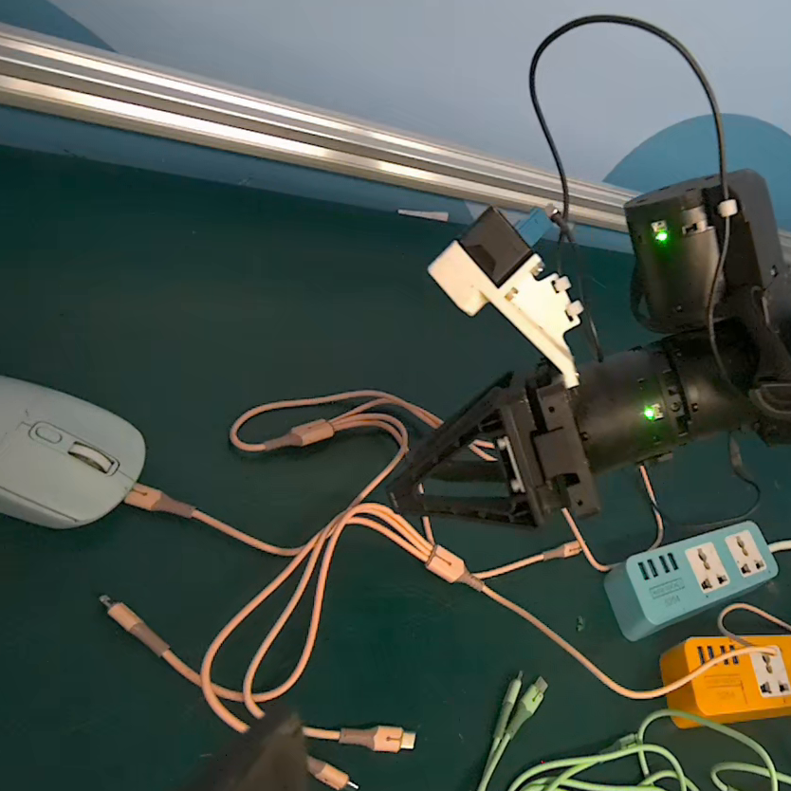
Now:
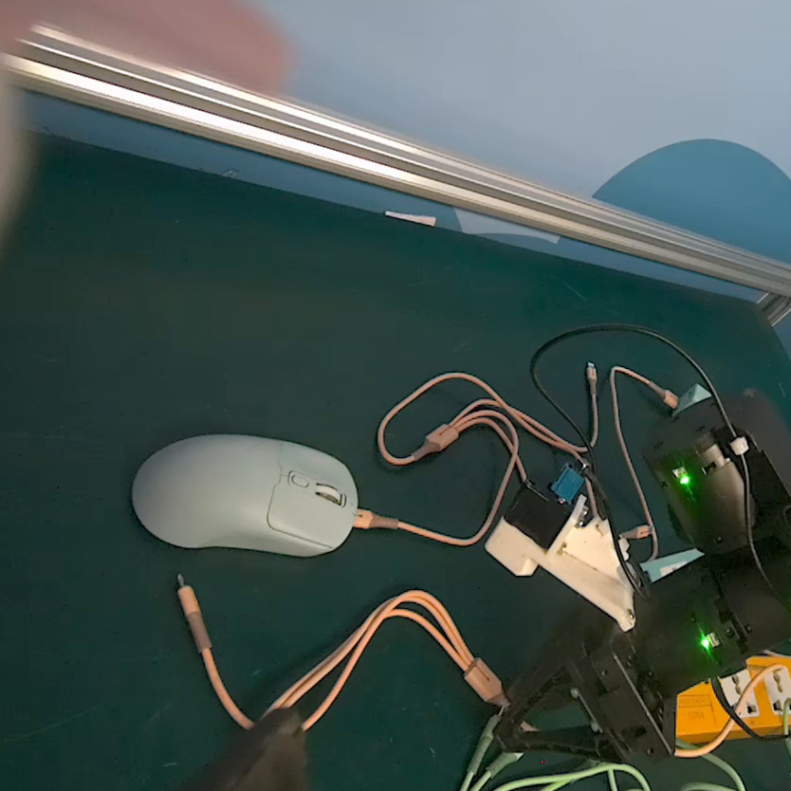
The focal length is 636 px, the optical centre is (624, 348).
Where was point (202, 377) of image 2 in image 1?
[224, 381]
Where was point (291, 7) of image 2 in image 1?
[290, 11]
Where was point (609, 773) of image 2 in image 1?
[639, 754]
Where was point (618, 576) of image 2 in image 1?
moved
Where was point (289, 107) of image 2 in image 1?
[295, 112]
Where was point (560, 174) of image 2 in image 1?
[569, 161]
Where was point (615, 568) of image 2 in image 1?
moved
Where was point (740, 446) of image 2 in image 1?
moved
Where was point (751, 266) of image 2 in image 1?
hidden
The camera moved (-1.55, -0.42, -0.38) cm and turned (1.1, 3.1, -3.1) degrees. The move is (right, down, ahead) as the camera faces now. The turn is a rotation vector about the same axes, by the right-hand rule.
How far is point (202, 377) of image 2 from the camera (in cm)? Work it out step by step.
Same point in image 1: (224, 381)
Lens distortion: small
Without the rotation = (224, 381) rotated by (-1.1, -3.1, 3.1) degrees = (172, 371)
Disparity in x = 172 - 202 = -30 px
Pixels from centre = 172 - 624 = -452 px
Depth = (focal length × move right - pixels from centre × move ahead) / disparity = (636 × (-1.55) - (-452) × (-0.38)) / (-30) = (-985.8 - 171.76) / (-30) = -1157.56 / (-30) = 38.6 cm
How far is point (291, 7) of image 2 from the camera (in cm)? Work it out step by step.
Same point in image 1: (290, 11)
Lens distortion: small, but non-square pixels can throw off triangulation
Depth ≈ 43.7 cm
